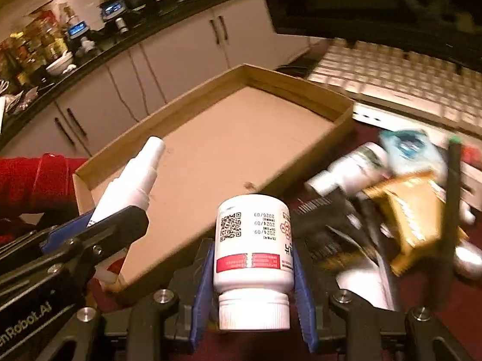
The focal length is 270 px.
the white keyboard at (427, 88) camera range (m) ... 0.271
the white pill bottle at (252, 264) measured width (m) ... 0.032
